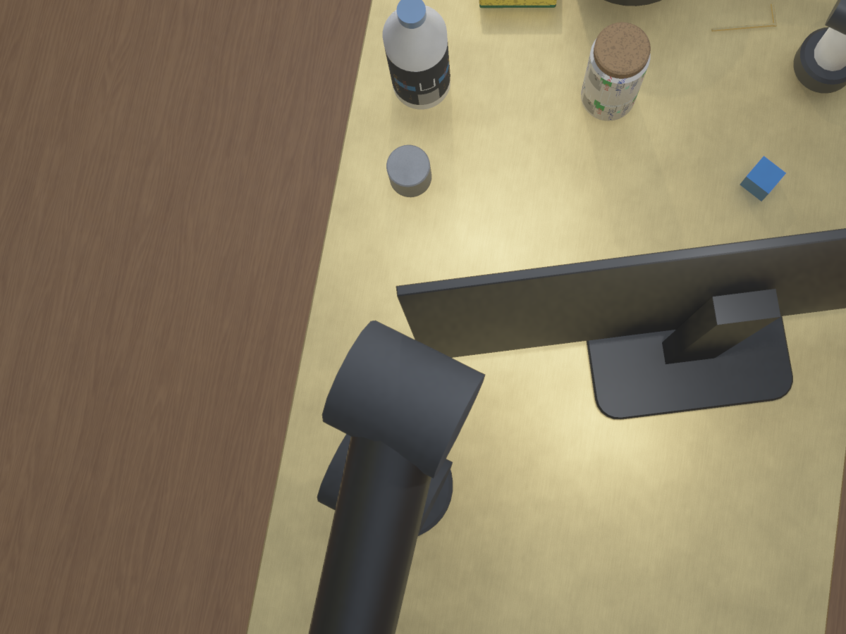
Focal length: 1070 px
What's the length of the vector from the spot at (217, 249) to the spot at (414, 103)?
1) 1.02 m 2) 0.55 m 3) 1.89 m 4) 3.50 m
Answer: 1
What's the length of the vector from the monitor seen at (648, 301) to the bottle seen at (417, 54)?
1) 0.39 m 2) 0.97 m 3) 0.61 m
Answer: 1
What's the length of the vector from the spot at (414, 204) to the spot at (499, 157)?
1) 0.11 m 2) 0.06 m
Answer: 1
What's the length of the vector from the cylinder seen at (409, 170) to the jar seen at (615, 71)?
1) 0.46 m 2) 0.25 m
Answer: 2
